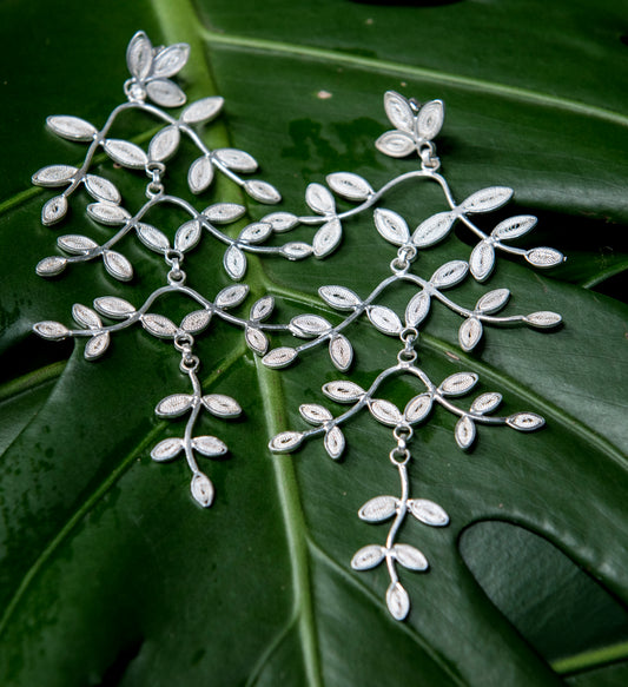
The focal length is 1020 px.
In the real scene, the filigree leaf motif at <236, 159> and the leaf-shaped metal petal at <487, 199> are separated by 5.2 centimeters, point to point.
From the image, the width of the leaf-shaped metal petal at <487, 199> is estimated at 0.5 centimeters.
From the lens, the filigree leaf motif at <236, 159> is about 21.0 centimeters away.
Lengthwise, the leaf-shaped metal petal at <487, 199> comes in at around 1.1 centimeters.
